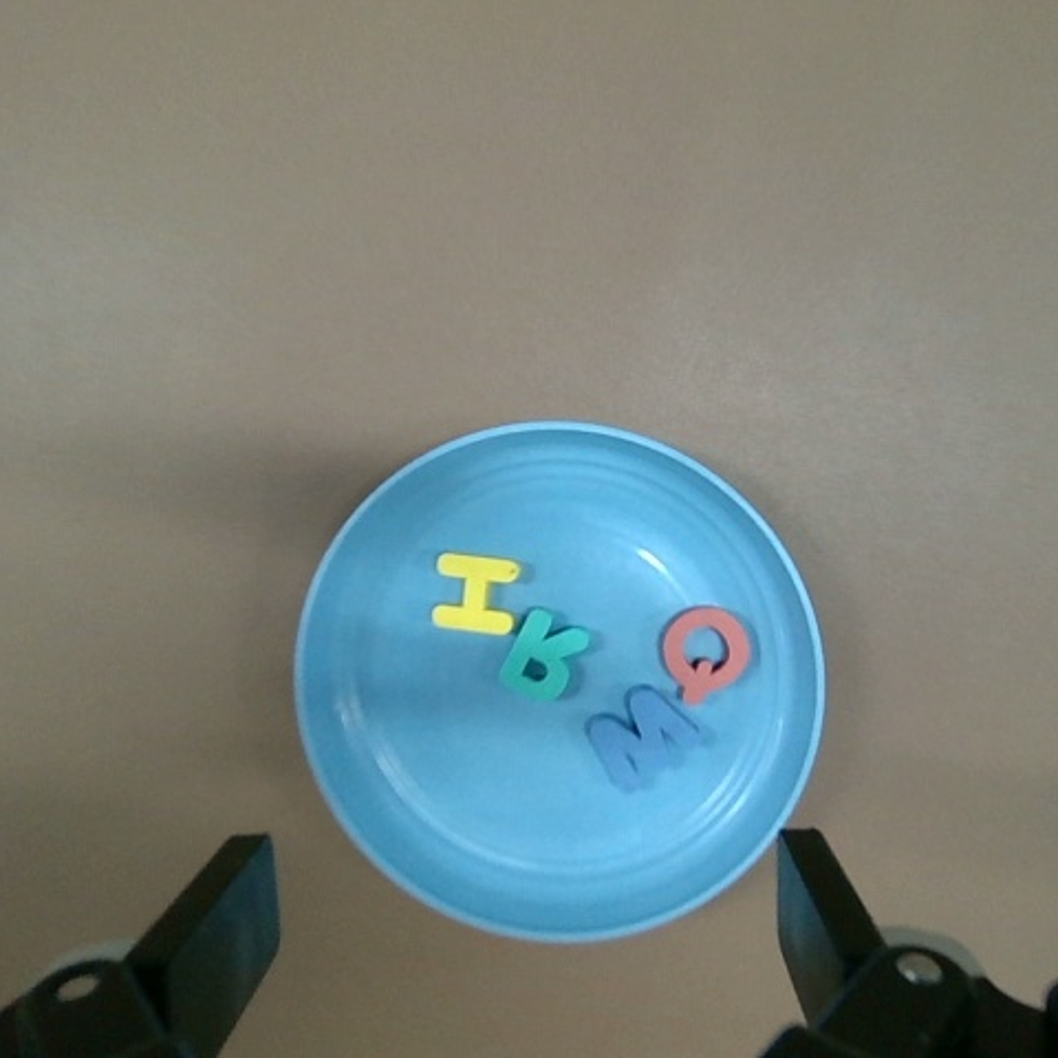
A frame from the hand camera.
Looking at the picture, what's the actual width of the blue plate?
19.6 cm
